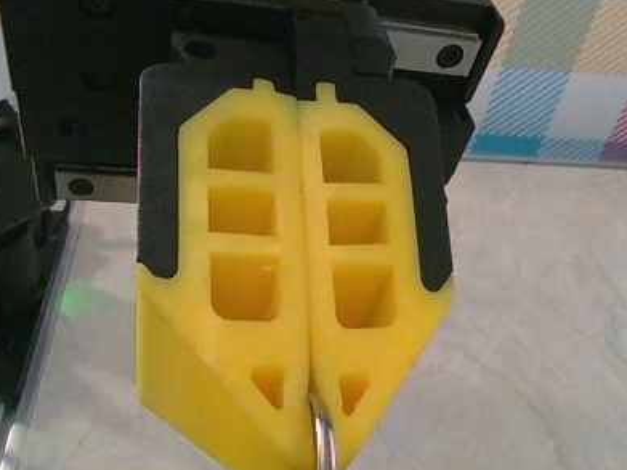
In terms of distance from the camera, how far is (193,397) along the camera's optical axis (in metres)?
0.092

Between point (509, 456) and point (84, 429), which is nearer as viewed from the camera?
point (84, 429)

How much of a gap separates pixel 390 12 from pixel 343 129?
0.043 metres

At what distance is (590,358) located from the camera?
498 millimetres

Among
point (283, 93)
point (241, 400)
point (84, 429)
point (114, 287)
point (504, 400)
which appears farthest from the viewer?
point (114, 287)

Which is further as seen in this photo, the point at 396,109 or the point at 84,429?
the point at 84,429

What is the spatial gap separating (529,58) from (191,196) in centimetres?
72.9

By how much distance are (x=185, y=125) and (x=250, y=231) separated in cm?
2.0

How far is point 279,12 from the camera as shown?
4.60 inches

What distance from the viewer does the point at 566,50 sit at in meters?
0.743

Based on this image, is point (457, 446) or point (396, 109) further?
point (457, 446)

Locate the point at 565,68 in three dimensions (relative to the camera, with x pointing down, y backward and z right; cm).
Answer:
(-19.3, -75.8, 29.3)

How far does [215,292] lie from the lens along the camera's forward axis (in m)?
0.095

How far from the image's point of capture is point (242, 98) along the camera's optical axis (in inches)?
4.16

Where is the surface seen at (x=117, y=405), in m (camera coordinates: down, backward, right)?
(0.113, -0.408, -0.130)

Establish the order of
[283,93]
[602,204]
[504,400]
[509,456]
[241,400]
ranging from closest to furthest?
[241,400] → [283,93] → [509,456] → [504,400] → [602,204]

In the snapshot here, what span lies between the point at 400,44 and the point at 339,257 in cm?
6.2

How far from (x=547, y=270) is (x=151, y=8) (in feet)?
1.743

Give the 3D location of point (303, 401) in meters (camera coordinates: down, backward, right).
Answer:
(0.024, -0.088, -0.001)

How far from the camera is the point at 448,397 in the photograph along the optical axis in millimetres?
450

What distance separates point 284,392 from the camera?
0.287 feet

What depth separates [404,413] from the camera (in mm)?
433
